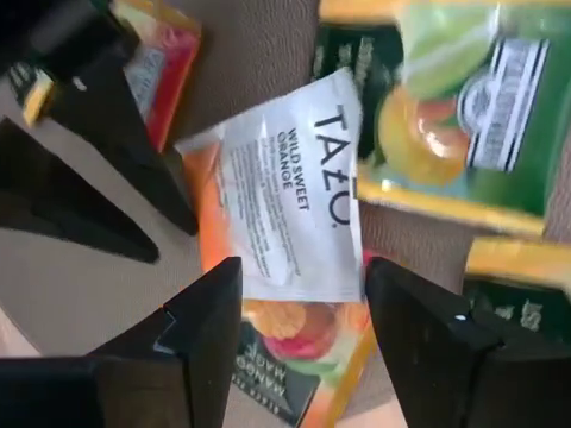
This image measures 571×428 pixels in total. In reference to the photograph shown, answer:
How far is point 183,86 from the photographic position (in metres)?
0.151

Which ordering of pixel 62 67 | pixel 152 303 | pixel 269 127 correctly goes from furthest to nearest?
pixel 152 303 > pixel 269 127 > pixel 62 67

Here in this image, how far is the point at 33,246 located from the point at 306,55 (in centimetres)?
18.2

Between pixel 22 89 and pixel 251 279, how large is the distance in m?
0.159

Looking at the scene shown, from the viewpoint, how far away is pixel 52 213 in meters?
0.120

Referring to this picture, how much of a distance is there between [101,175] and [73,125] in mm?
75

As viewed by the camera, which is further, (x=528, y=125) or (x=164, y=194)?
(x=164, y=194)

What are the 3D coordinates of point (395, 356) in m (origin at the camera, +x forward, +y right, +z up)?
(0.089, 0.025, -0.033)

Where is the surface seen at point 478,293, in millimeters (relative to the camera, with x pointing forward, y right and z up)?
(113, 56, -23)

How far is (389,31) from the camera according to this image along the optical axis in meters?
0.117

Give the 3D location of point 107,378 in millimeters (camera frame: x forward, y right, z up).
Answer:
(35, -16, -15)

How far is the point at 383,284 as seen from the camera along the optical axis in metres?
0.095

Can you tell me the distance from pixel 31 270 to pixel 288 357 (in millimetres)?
162

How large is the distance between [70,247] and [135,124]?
11.2cm

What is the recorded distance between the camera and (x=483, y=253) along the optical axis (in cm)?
11.1

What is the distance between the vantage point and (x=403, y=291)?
0.085 m

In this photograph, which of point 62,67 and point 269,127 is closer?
point 62,67

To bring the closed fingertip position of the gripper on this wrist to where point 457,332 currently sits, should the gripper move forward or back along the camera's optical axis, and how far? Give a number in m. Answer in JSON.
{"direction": "back", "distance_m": 0.043}

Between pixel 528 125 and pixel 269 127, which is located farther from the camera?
pixel 269 127

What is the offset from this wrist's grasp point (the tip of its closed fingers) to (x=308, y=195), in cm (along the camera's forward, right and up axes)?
(0.9, -0.1, 2.4)

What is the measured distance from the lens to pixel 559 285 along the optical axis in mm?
104

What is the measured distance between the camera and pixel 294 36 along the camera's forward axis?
0.435ft

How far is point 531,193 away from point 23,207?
0.145m

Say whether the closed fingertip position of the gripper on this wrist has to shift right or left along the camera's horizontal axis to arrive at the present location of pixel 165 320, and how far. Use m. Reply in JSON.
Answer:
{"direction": "left", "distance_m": 0.029}

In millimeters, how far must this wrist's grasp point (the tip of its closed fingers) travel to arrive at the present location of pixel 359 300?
22

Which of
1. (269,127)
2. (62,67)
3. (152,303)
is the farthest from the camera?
(152,303)

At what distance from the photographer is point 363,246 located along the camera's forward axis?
128 mm
